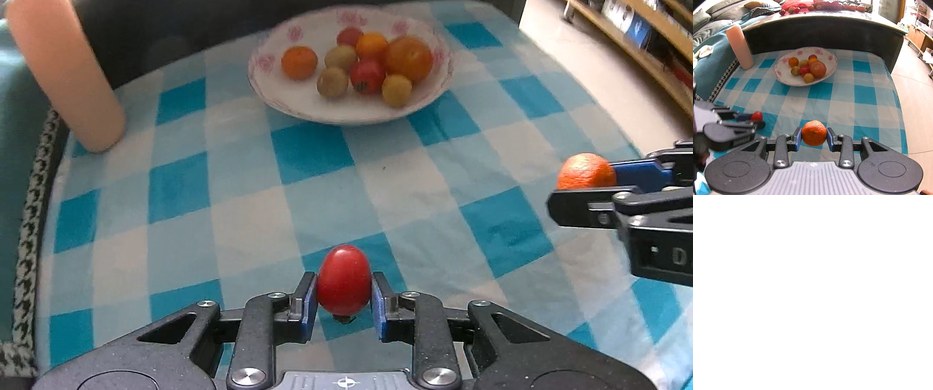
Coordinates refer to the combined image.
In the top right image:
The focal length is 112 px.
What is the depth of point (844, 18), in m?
0.250
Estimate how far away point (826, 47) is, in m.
0.366
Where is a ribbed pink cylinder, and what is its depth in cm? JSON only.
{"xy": [739, 48], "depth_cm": 29.3}
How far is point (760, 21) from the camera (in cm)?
35.2
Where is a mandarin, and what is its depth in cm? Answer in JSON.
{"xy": [814, 133], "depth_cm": 12.3}
